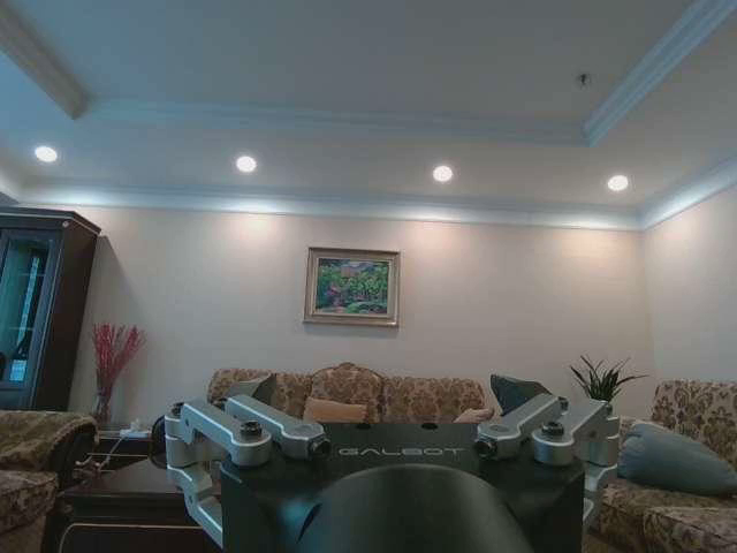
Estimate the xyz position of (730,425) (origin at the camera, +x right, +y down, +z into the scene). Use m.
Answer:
(1.680, 0.676, 2.039)

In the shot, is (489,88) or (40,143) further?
(40,143)

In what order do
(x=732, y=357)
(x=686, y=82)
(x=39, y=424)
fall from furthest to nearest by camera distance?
1. (x=732, y=357)
2. (x=686, y=82)
3. (x=39, y=424)

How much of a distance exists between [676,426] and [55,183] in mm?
4813

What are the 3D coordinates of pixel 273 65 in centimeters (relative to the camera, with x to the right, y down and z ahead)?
(-51.0, -121.1, 254.5)

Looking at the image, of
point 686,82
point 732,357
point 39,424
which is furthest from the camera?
point 732,357

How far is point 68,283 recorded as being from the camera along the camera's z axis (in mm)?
3389

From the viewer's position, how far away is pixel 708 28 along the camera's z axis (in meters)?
2.055

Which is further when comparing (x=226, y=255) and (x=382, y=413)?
(x=226, y=255)

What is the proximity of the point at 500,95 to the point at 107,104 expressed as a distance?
251.1 cm

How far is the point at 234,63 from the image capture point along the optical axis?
254.4 centimetres

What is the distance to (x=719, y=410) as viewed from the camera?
212.5cm

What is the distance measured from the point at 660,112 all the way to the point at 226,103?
2.707 meters

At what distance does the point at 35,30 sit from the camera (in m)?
2.341

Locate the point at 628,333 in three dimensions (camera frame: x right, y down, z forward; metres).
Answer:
(2.226, 0.465, 3.758)

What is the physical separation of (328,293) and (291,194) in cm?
92.9

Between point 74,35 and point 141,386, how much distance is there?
240.4cm

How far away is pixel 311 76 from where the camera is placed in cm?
263.5

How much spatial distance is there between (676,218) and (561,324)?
1239mm

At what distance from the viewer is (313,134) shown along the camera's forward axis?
3.006 m

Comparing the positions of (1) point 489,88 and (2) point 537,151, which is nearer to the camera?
(1) point 489,88

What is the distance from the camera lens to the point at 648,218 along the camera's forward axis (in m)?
3.898

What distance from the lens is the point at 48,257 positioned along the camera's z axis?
10.773 ft
